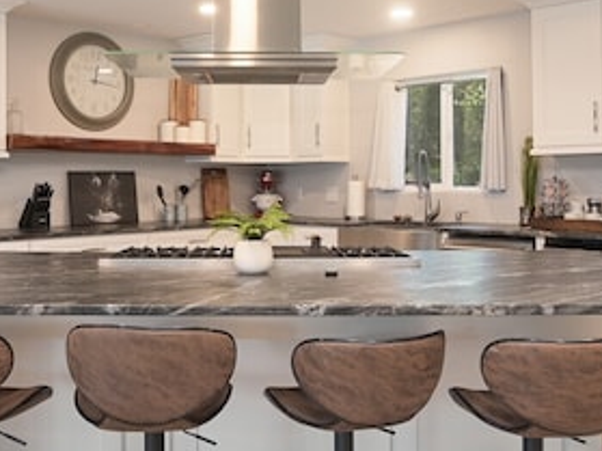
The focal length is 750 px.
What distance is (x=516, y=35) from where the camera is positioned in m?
5.53

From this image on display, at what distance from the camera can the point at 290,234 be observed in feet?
9.47

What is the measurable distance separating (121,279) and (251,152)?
12.5ft

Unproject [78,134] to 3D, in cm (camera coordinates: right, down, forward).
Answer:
(-177, -72, 585)

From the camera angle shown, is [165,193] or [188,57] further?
[165,193]

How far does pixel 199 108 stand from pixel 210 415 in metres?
4.60

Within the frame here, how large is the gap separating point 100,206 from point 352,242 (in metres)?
2.01

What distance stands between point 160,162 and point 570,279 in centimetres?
439

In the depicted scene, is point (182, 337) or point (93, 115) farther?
point (93, 115)

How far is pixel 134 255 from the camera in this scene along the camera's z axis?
3.07 m

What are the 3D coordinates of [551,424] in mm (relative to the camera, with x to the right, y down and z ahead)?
(655, 519, 2078)

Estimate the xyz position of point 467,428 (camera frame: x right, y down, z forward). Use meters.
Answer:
(0.60, 0.73, 2.86)

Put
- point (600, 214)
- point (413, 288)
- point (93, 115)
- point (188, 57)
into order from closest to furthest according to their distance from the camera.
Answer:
point (413, 288)
point (188, 57)
point (600, 214)
point (93, 115)

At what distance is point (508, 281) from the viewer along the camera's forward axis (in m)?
2.55

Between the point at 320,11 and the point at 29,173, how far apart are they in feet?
8.14

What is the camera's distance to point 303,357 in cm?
207

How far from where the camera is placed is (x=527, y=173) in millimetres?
5422

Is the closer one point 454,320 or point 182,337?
point 182,337

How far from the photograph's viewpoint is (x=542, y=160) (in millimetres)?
5442

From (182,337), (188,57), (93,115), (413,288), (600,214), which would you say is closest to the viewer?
(182,337)

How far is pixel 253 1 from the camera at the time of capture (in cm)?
294

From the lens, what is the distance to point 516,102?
5.58 metres

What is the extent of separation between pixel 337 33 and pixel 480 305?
14.7ft
